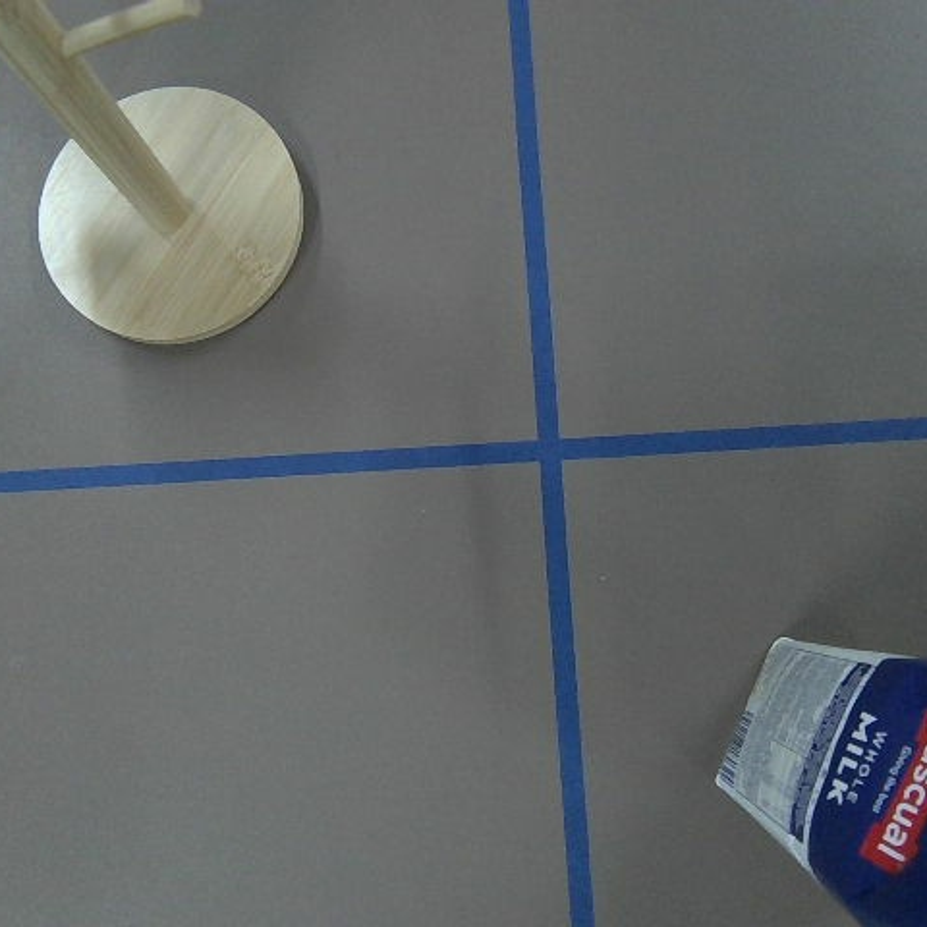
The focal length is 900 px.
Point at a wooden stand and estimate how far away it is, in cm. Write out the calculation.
Position in the image: (172, 201)
Edges: (46, 181), (251, 112)
Size in the image = sqrt((251 - 46)^2 + (181 - 112)^2) = 216 px
True size ≈ 10.3 cm
Distance = focal length * true size / size in the image = 900 * 10.3 / 216 = 42.9 cm
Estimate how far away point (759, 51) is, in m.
0.434
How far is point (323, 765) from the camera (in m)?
0.397
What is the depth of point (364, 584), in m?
0.407
